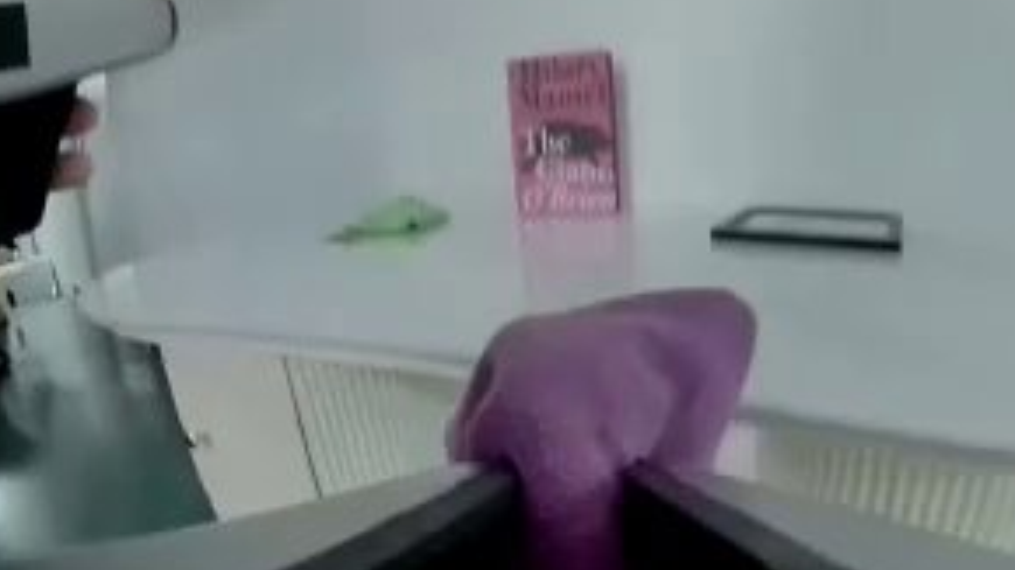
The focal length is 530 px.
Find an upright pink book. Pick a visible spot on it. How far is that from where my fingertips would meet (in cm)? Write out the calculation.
Where the fingertips would meet: at (537, 461), depth ≈ 10.7 cm
Upright pink book: at (572, 138), depth ≈ 76.3 cm
Ahead = object depth - fingertip depth = 76.3 - 10.7 = 65.6 cm
Right of the fingertips ≈ 1.0 cm
Down from the fingertips ≈ -16.4 cm
Total distance = √(ahead² + right² + down²) = √(65.6² + 1.0² + (-16.4)²) = 67.6 cm
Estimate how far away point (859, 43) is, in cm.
61.1
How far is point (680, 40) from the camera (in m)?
0.722
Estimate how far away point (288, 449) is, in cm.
50.6
